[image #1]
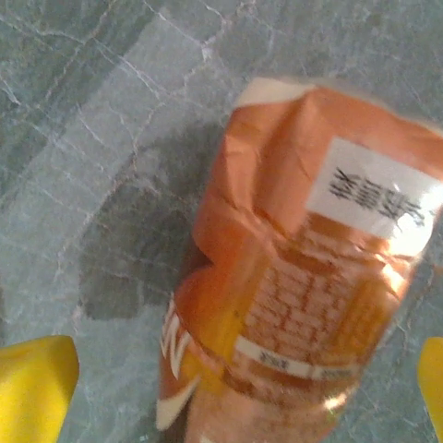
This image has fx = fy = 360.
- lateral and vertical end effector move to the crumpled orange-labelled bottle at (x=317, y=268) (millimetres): right: 13, up: 34
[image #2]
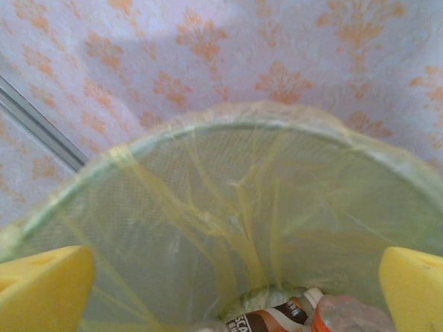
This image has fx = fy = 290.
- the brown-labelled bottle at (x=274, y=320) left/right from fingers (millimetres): right: 38
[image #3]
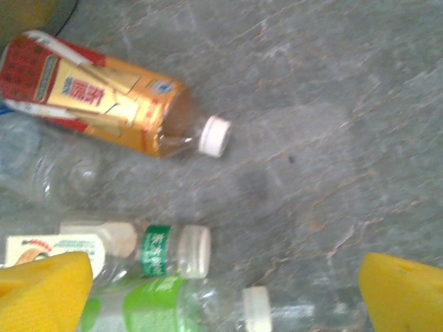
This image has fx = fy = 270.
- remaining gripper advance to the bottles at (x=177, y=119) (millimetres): 134
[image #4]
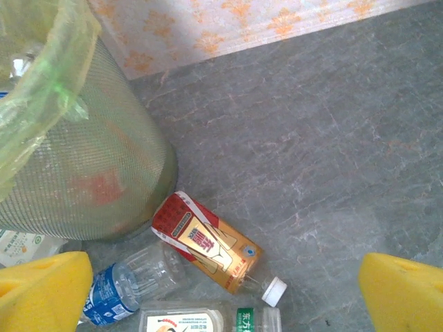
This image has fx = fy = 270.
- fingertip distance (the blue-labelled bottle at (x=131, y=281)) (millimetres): 287
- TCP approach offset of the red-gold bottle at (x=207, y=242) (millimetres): 180
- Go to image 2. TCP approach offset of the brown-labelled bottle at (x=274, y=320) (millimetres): 117
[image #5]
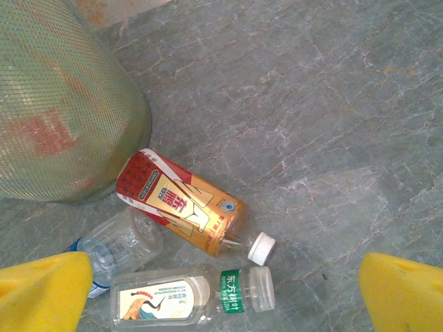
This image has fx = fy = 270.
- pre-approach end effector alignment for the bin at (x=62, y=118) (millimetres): left: 144, up: 5
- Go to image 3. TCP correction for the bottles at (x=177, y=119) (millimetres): left: 37, up: 12
